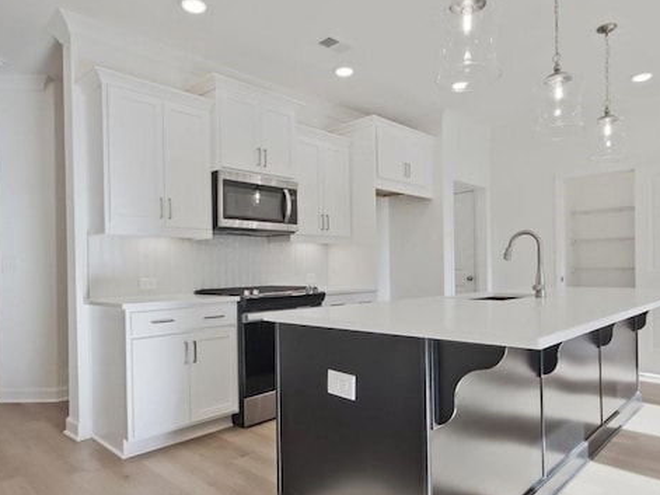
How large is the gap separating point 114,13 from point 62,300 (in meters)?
2.42

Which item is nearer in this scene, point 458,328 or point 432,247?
point 458,328

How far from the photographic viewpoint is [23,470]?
2.53 meters

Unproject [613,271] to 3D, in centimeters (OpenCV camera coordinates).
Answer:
(361, 31, 596)

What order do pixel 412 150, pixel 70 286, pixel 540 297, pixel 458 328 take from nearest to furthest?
pixel 458 328 < pixel 540 297 < pixel 70 286 < pixel 412 150

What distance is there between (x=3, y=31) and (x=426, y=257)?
4046mm

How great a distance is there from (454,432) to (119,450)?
208 cm

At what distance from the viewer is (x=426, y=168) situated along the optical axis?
497cm

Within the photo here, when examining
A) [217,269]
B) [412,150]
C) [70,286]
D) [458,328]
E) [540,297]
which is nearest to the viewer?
[458,328]

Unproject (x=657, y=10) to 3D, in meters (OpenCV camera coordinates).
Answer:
(2.08, -1.50, 3.02)

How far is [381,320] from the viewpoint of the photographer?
160 centimetres

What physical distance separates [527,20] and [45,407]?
463cm

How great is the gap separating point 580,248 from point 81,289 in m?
5.86

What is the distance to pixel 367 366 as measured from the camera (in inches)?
63.5

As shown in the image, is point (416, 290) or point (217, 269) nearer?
point (217, 269)

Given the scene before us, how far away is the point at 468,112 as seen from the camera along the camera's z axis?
204 inches

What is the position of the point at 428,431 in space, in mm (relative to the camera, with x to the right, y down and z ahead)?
(310, 581, 1464)

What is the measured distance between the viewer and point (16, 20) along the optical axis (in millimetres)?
3014

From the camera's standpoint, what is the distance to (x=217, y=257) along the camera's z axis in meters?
3.85

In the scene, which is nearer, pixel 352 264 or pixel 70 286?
pixel 70 286

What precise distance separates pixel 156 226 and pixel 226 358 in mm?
998

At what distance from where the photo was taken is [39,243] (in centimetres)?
405

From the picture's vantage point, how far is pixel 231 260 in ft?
13.0
